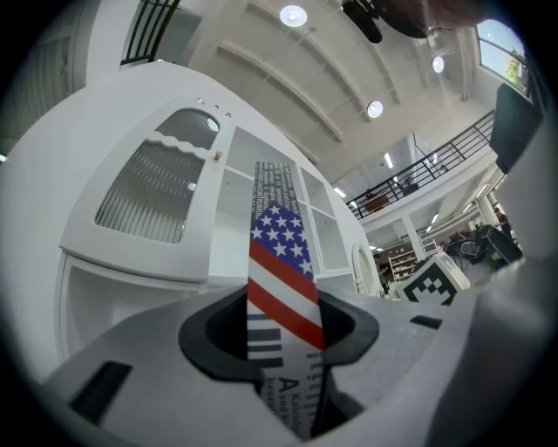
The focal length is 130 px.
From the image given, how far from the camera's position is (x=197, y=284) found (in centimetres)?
21.3

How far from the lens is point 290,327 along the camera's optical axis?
0.229 ft

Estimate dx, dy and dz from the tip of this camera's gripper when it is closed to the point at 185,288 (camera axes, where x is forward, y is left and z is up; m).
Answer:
(0.085, 0.178, -0.068)

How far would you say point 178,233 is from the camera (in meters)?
0.216

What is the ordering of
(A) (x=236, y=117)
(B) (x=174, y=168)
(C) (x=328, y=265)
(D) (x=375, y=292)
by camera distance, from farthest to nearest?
(D) (x=375, y=292) > (A) (x=236, y=117) > (C) (x=328, y=265) > (B) (x=174, y=168)

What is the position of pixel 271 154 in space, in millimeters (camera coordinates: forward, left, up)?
(685, 40, 380)

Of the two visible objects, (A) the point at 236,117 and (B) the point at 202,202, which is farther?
(A) the point at 236,117

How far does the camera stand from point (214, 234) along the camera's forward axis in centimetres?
51.4

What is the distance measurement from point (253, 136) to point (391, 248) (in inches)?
343.38

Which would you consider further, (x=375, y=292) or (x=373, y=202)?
(x=373, y=202)

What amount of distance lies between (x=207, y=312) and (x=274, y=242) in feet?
0.219

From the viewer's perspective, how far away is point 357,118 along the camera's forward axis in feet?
13.408

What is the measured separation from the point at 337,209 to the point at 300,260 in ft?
5.919

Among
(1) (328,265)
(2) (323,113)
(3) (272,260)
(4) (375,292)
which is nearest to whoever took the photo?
(3) (272,260)

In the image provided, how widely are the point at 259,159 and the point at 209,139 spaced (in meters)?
0.373

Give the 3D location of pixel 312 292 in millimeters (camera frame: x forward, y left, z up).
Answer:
(85, -24, -49)

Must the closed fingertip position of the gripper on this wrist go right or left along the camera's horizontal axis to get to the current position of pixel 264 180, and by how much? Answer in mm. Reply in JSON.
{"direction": "left", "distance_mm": 24}

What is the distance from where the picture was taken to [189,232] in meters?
0.229

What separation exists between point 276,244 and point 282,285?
0.106ft

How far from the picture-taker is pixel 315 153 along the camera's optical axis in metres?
5.783

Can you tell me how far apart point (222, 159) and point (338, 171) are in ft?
21.059

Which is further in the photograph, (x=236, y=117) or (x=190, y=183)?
(x=236, y=117)

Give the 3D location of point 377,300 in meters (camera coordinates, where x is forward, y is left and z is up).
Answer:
(0.064, -0.061, -0.049)

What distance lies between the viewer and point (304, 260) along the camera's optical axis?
0.321 ft

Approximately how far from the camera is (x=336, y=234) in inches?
29.79

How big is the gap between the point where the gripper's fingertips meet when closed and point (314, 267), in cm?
42.2

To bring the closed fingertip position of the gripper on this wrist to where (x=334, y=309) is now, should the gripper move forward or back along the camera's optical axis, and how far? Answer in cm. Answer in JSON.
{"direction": "back", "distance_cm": 4.3}
